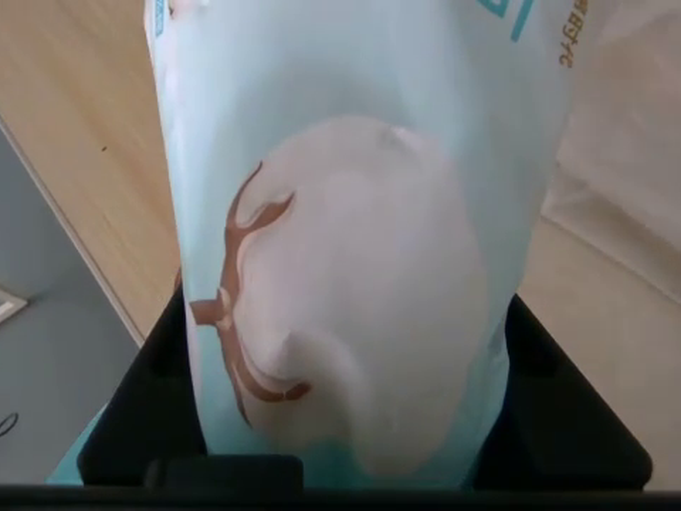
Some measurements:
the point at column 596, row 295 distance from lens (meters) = 0.232
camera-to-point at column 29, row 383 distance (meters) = 1.204
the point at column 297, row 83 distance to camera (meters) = 0.066
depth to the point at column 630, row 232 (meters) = 0.240
